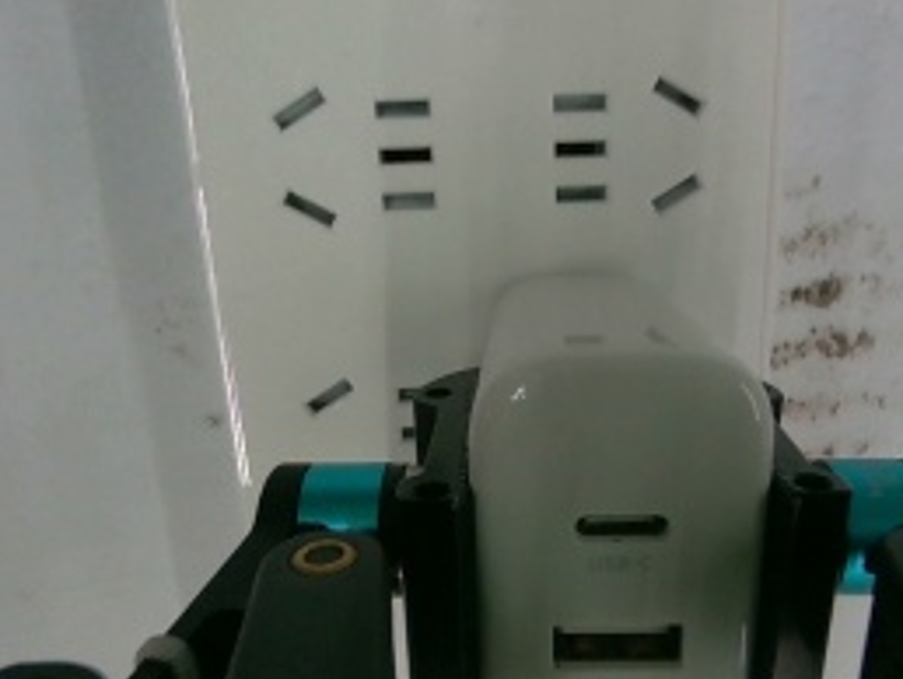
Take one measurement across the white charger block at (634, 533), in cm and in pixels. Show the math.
Actual span ~ 2.9 cm
Endpoints: (481, 533), (761, 533)
Apparent span = 761 - 481 = 280 px
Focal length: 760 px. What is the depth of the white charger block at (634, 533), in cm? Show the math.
Depth = focal length * actual span / apparent span = 760 * 2.9 / 280 = 7.9 cm
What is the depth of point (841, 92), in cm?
13.9
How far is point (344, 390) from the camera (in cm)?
11.8
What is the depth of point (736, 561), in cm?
8.0
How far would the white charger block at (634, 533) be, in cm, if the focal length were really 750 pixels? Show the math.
Depth = focal length * actual span / apparent span = 750 * 2.9 / 280 = 7.8 cm
